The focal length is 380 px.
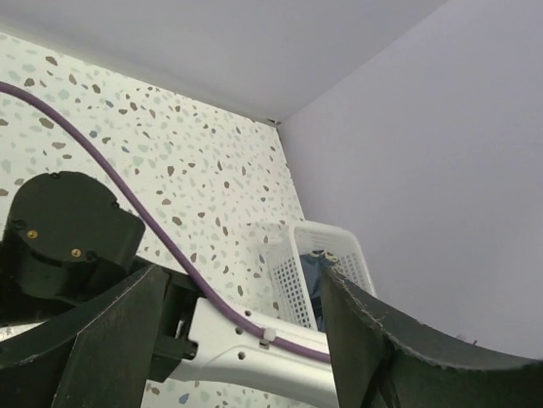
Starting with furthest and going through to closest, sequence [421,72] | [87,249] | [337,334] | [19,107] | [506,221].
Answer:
[421,72] → [506,221] → [19,107] → [87,249] → [337,334]

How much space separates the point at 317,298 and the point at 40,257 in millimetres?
678

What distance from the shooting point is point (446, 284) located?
80.1cm

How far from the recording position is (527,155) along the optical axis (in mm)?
726

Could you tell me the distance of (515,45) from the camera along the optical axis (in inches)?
29.75

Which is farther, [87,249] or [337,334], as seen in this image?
[87,249]

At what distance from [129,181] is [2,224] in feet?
0.67

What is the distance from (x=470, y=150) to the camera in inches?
31.18

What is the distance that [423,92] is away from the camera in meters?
0.87

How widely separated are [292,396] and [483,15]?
85.2 centimetres

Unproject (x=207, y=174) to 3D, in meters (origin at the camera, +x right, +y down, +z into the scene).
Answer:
(-0.132, -0.061, 0.775)

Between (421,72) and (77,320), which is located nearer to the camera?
(77,320)

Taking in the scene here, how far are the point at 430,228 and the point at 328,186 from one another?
0.28 meters

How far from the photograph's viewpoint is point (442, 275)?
0.81 m

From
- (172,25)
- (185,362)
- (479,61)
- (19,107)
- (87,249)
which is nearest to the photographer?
(87,249)

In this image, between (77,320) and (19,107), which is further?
(19,107)

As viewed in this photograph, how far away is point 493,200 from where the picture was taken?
0.76m

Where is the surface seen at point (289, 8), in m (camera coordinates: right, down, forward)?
(0.033, -0.375, 0.731)

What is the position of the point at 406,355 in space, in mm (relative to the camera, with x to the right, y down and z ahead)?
(24, 27, 67)

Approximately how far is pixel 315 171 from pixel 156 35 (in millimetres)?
524

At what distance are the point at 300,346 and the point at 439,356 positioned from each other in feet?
0.80

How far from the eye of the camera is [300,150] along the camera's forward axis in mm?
1075

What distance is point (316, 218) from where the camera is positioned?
101.9 cm
